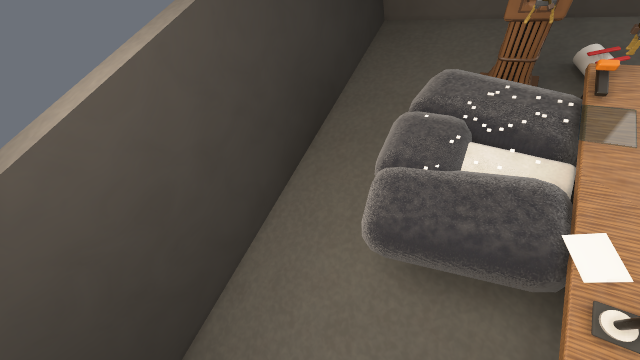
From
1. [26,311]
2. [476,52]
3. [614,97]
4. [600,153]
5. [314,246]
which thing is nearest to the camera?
[26,311]

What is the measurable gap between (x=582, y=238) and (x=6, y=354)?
251.0 cm

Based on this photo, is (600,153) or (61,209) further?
(600,153)

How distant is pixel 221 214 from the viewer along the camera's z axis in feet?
6.490

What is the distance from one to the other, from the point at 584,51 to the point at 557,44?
421 mm

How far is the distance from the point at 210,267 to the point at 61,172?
1168mm

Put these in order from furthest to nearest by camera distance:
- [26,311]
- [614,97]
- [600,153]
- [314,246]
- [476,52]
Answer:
[476,52] > [314,246] > [614,97] > [600,153] > [26,311]

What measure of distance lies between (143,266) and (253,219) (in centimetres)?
90.7

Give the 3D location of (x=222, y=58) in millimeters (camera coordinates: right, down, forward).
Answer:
(-608, -757, 1647)

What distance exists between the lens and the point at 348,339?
178.8cm

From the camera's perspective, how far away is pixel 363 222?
1553 mm

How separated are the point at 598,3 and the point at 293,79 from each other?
310.9 cm

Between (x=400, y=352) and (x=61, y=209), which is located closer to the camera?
(x=61, y=209)

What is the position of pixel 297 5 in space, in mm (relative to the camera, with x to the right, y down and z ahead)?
(-179, -1390, 2105)

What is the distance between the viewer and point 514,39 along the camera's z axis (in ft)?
6.203

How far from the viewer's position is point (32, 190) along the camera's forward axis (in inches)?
41.76

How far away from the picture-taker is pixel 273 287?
2116 millimetres

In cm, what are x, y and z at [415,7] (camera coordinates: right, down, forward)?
(121.9, -220.2, 337.5)

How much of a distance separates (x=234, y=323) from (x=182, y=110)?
1.607 metres

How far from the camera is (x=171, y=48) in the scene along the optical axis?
1.375 m

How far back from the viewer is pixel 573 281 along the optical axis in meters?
1.076

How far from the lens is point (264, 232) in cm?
240.7

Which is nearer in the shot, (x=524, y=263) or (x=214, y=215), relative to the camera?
(x=524, y=263)
